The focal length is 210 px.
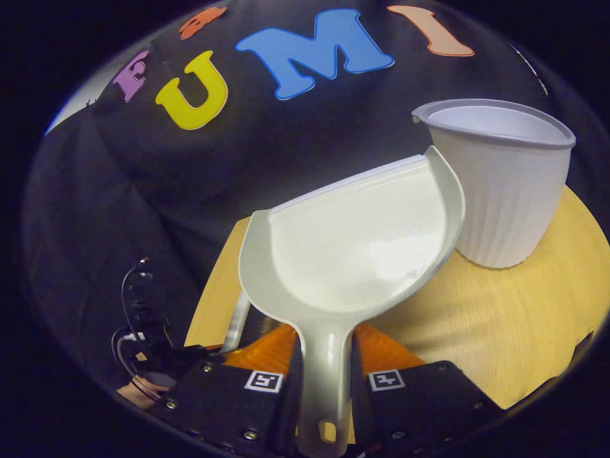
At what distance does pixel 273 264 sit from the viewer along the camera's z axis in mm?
185

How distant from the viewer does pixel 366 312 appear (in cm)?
12.9

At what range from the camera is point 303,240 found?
184mm

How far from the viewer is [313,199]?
193 millimetres

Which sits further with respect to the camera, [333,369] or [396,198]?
[396,198]

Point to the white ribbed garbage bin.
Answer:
(506,191)

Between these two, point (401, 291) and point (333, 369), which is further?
point (401, 291)

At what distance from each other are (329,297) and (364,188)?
112 millimetres

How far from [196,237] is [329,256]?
776 millimetres

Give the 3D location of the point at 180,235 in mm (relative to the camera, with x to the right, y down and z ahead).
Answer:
(-538, 25, 760)

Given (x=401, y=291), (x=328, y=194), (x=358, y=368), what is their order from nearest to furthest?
1. (x=358, y=368)
2. (x=401, y=291)
3. (x=328, y=194)

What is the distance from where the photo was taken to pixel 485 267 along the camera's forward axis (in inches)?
8.85

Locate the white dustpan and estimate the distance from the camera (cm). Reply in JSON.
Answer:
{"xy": [356, 251], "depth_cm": 16.2}

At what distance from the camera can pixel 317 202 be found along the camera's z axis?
19.0cm

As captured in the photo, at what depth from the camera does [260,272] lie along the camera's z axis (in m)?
0.172

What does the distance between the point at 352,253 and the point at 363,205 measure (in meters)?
0.049

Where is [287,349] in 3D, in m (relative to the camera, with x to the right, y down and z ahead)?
(-0.012, 0.077, 0.097)

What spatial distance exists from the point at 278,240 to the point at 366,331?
12.2cm

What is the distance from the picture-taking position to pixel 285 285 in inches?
6.78
